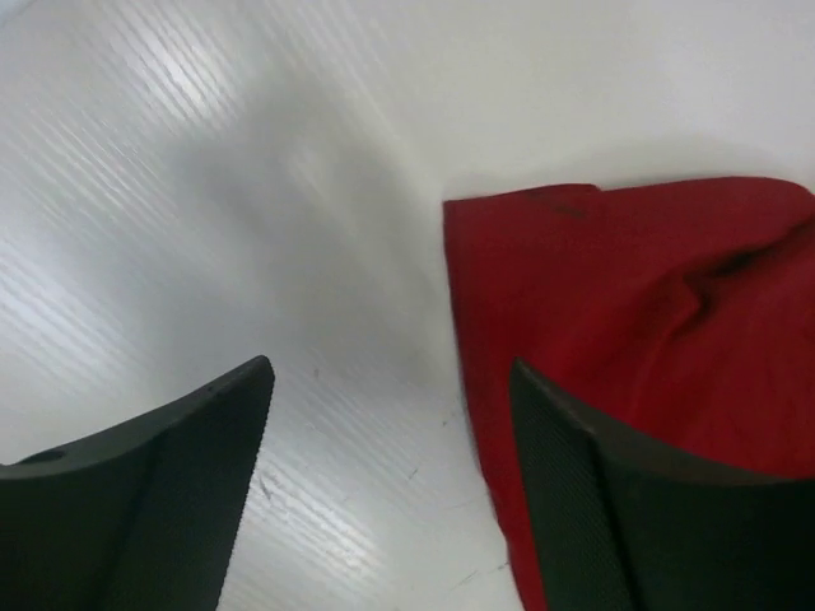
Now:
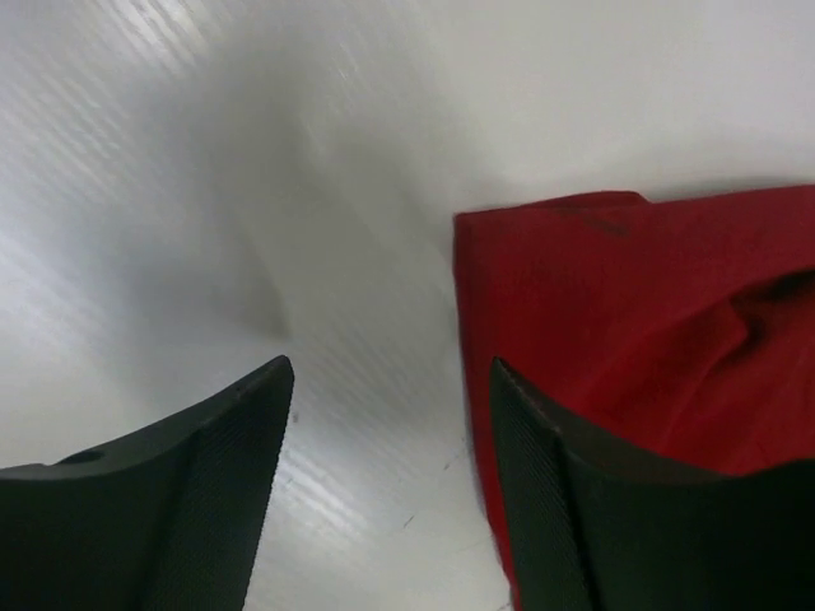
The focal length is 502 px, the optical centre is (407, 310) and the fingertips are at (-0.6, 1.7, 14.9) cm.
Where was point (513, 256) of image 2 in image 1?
[492, 235]
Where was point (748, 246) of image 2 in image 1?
[690, 227]
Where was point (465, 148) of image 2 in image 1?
[449, 148]
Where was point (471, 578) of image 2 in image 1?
[470, 534]
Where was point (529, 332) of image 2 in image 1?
[508, 300]
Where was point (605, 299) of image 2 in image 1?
[570, 272]
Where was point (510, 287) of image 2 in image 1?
[490, 261]
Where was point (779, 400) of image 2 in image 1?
[736, 367]
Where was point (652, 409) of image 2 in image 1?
[619, 370]
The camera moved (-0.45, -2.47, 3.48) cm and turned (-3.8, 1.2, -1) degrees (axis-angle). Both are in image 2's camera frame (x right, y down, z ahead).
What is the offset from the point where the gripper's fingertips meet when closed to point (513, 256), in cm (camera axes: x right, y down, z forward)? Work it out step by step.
In image 1: (492, 235)
Lens distortion: small
With the camera's turn undone = (492, 235) rotated by (3.8, -1.2, 1) degrees = (484, 202)
Disparity in y = 202 − 256 = -54 px
Pixels from centre = 202 − 310 = -108 px
Depth = (focal length × move down − pixels from centre × move ahead) / disparity = (502 × (-2.47) − (-108) × 3.48) / (-54) = (-1239.94 − (-375.84)) / (-54) = -864.1 / (-54) = 16.0 cm
Right of the camera = (x − centre x) × depth / focal length = (513 − 407) × 16.0 / 502 = 3.4 cm
Down from the camera = (y − centre y) × depth / focal length = (256 − 310) × 16.0 / 502 = -1.7 cm
From the fingertips = (right, down, depth) − fingertips = (3.4, -1.7, 16.0) − (-0.6, 1.7, 14.9) = (4.0, -3.4, 1.1) cm
Between the fingers? no
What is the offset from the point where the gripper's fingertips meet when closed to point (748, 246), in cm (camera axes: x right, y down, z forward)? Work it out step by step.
In image 1: (690, 227)
Lens distortion: small
With the camera's turn undone = (690, 227) rotated by (3.8, -1.2, 1) degrees = (682, 198)
Disparity in x = 682 − 748 = -66 px
Pixels from centre = 682 − 407 = 275 px
Depth = (focal length × move right − pixels from centre × move ahead) / disparity = (502 × (-0.45) − 275 × 3.48) / (-66) = (-225.9 − 957) / (-66) = -1182.9 / (-66) = 17.9 cm
Right of the camera = (x − centre x) × depth / focal length = (748 − 407) × 17.9 / 502 = 12.2 cm
Down from the camera = (y − centre y) × depth / focal length = (246 − 310) × 17.9 / 502 = -2.3 cm
From the fingertips = (right, down, depth) − fingertips = (12.2, -2.3, 17.9) − (-0.6, 1.7, 14.9) = (12.8, -4.0, 3.0) cm
Between the fingers? no
